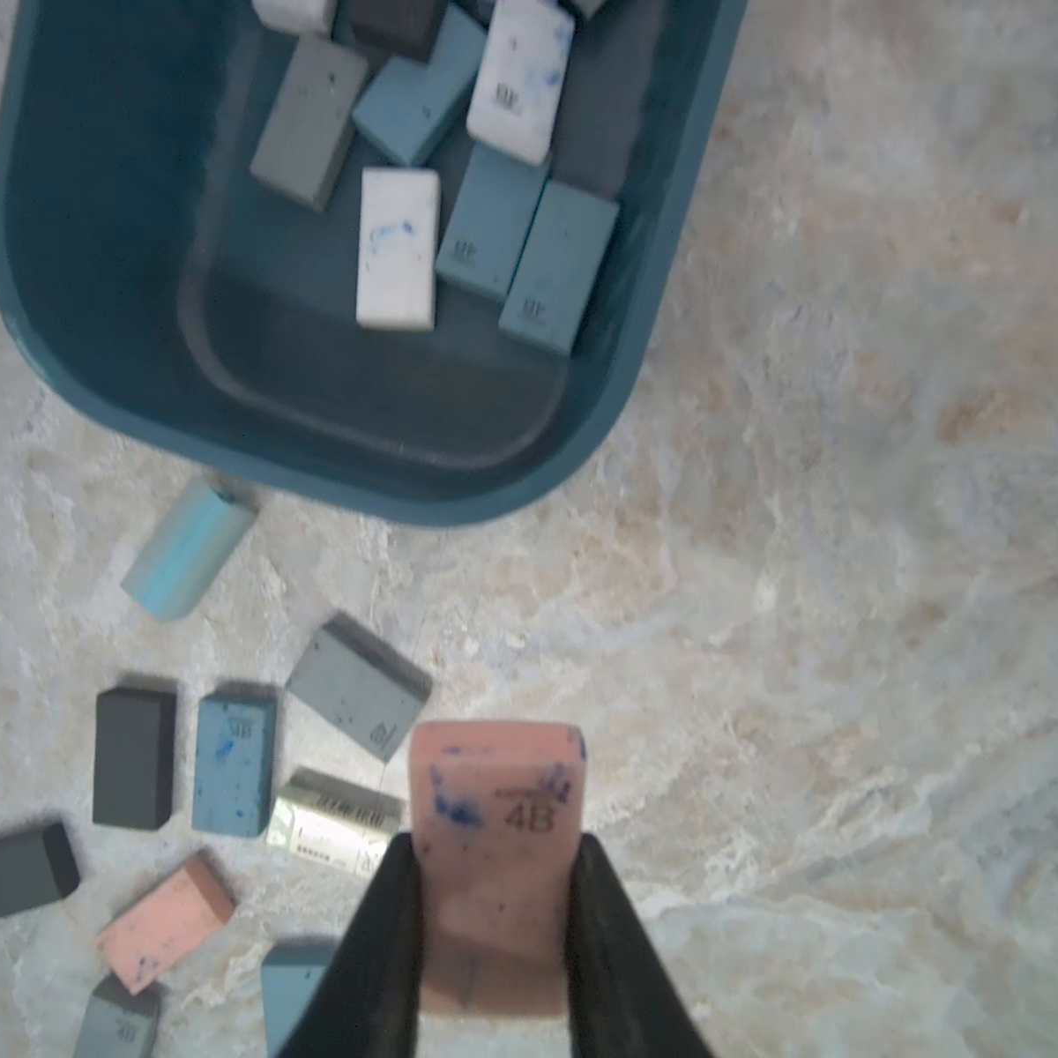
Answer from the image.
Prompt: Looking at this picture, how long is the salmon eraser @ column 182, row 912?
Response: Estimated 1.9 in.

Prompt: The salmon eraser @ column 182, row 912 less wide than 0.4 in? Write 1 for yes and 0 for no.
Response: 0

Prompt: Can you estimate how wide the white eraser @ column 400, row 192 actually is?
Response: About 1.0 in, judging by the image.

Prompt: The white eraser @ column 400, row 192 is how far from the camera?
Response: I'd say 7.4 in.

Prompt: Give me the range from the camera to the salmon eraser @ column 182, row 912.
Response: Somewhere near 8.3 in.

